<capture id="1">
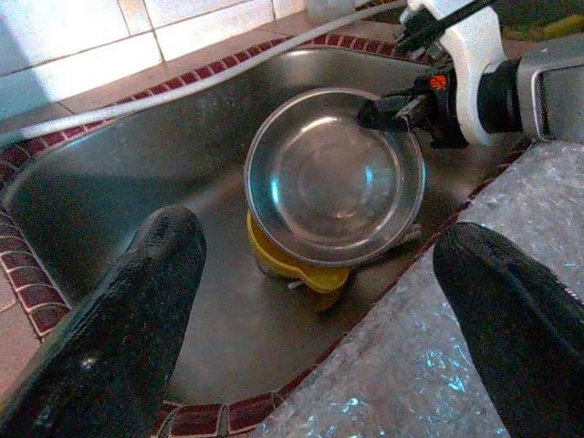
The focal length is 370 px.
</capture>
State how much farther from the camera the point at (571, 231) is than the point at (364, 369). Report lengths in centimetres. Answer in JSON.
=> {"estimate_cm": 3.4}
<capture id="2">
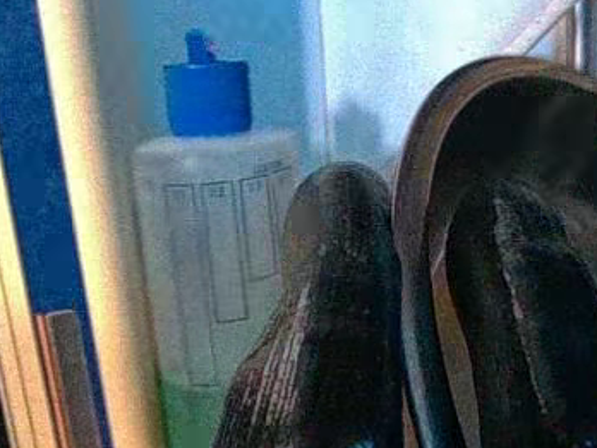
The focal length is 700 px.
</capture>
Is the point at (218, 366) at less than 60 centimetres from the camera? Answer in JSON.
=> {"estimate": true}
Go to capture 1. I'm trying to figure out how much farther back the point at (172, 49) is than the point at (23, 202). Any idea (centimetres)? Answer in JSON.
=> {"estimate_cm": 16.7}
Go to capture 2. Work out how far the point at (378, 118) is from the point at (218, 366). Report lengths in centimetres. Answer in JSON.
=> {"estimate_cm": 23.3}
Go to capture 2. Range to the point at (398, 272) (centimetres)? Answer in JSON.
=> {"estimate_cm": 8.2}
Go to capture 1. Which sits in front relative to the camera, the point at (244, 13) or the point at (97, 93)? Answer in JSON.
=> {"estimate": "point at (97, 93)"}
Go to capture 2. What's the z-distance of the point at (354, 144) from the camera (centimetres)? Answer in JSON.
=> {"estimate_cm": 45.2}
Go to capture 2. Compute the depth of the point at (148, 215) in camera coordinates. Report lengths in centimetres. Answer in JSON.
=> {"estimate_cm": 25.5}
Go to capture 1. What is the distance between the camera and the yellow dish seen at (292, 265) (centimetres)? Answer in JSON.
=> {"estimate_cm": 35.4}
